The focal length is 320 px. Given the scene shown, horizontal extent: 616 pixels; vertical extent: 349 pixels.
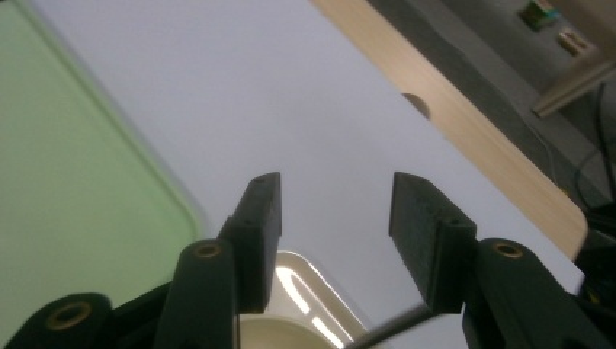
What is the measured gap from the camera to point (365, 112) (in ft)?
1.088

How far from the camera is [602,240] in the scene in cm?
114.2

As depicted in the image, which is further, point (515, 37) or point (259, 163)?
point (515, 37)

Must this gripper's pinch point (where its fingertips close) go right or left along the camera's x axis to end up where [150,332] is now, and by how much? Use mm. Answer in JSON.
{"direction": "left", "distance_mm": 39}

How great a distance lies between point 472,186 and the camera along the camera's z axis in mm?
328

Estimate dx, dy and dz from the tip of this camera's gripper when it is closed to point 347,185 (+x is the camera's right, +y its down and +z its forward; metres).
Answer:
(0.029, 0.001, 0.182)

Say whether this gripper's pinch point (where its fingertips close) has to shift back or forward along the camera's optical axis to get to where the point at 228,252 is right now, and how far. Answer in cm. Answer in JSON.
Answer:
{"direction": "back", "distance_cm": 4.5}

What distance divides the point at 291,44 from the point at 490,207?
271 mm

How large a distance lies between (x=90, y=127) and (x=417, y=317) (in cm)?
27.4

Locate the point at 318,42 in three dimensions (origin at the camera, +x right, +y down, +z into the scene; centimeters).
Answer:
(1.4, -14.9, 35.2)

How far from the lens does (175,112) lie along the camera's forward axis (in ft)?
0.920

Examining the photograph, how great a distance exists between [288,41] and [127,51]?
0.159m

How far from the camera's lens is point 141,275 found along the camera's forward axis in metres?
0.224

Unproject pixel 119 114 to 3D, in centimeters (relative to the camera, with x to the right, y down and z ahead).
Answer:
(-15.9, -5.3, 26.7)

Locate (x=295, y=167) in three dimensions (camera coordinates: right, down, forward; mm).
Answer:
(-10, -7, 288)

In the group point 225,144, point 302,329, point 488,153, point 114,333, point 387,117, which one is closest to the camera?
point 114,333

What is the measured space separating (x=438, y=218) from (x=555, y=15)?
2189 millimetres

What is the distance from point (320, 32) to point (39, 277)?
1.104 feet

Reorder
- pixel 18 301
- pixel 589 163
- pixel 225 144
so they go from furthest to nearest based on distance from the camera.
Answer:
pixel 589 163 → pixel 225 144 → pixel 18 301

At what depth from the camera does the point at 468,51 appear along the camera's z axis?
4.624 feet

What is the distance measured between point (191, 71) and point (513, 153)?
0.383m

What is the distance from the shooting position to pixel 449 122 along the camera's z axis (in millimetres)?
378

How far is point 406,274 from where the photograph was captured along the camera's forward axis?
0.273m

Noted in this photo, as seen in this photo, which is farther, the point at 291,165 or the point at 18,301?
the point at 291,165

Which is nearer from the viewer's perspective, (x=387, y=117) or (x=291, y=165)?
(x=291, y=165)

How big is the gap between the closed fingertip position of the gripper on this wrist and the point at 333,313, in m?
0.164

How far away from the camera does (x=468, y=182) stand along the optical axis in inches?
12.95
